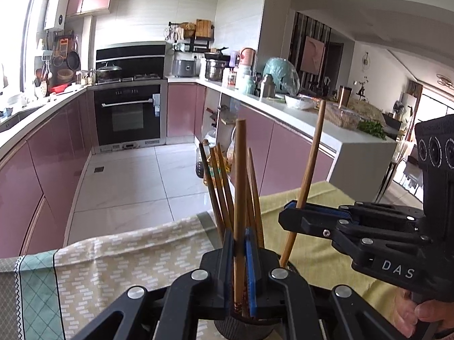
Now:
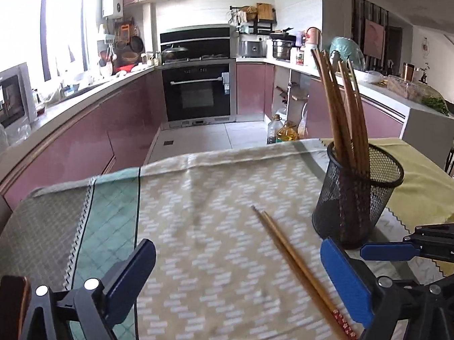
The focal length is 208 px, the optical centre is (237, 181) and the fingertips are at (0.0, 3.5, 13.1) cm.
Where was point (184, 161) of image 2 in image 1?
[91, 249]
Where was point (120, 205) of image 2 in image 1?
[44, 297]
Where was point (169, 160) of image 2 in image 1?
[77, 247]
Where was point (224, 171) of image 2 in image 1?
[129, 261]
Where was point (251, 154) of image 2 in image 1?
[154, 237]
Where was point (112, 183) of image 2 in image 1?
[34, 272]
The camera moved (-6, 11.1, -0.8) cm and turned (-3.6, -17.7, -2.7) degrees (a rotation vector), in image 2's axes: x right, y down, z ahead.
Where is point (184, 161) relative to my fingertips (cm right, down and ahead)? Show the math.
Match in image 1: (91, 249)
Lens distortion: too large to triangulate
Depth ≈ 32.5 cm
Right of the camera ≈ -8.5 cm
Down from the camera ≈ -3.2 cm
From the fingertips = (right, down, depth) − fingertips = (-8.5, -3.2, 32.5) − (0.0, 3.5, 13.1) = (-8.5, -6.7, 19.4) cm
Would closing now pinch that exact spot? no
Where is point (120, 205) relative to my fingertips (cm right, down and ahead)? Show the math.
Match in image 1: (44, 297)
Lens distortion: too large to triangulate
Depth ≈ 25.8 cm
Right of the camera ≈ -16.5 cm
Down from the camera ≈ 3.3 cm
From the fingertips = (right, down, depth) − fingertips = (-16.5, 3.3, 25.8) − (0.0, 3.5, 13.1) = (-16.5, -0.2, 12.7) cm
Would closing now pinch that exact spot? no
